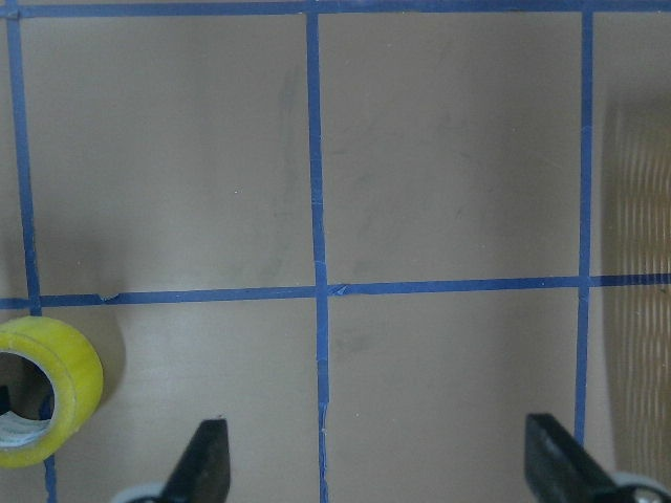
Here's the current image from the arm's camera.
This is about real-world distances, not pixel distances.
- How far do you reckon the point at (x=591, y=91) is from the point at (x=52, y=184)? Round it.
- Roughly 47 centimeters.
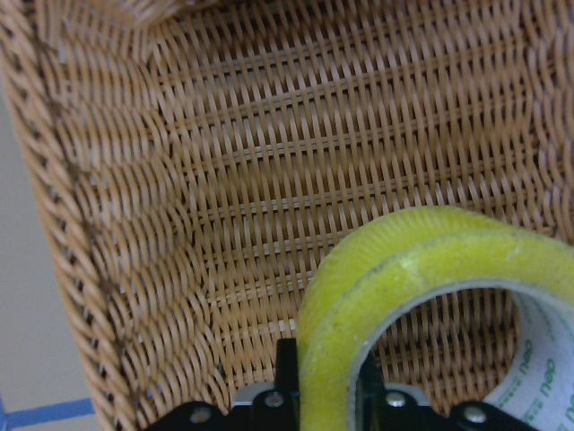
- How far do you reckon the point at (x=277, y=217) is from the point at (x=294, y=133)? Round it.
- Roughly 5 centimeters.
